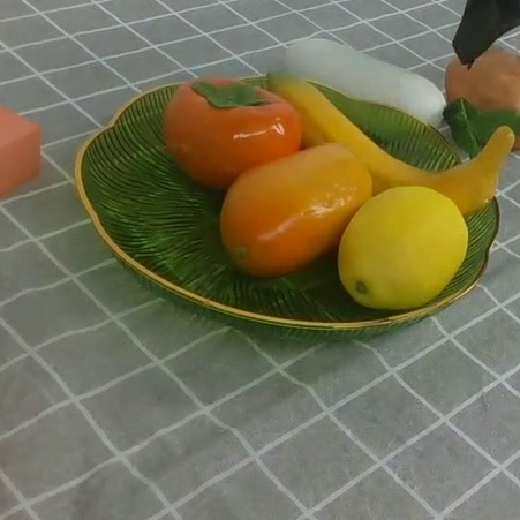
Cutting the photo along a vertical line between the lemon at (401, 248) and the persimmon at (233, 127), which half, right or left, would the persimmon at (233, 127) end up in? left
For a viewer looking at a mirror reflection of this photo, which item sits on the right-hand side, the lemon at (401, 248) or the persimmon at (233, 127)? the persimmon
